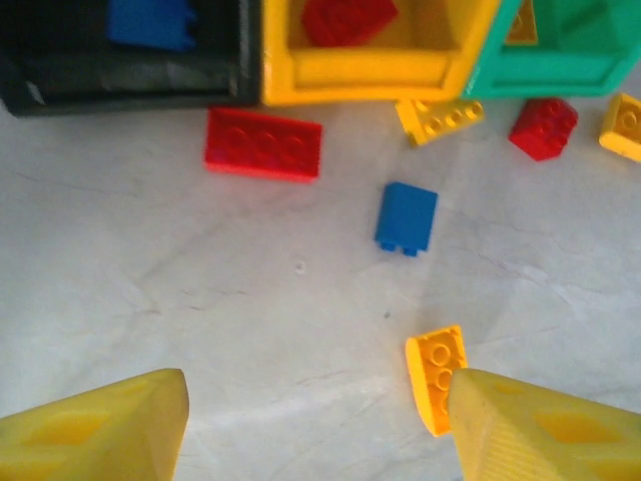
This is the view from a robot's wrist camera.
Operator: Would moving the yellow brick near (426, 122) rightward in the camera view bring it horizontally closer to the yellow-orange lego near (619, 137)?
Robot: Yes
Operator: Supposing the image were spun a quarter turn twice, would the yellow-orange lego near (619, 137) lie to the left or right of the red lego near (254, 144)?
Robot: Left
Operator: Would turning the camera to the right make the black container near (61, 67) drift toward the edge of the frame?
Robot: Yes
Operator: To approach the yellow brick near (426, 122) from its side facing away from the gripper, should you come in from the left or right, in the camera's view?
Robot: Right
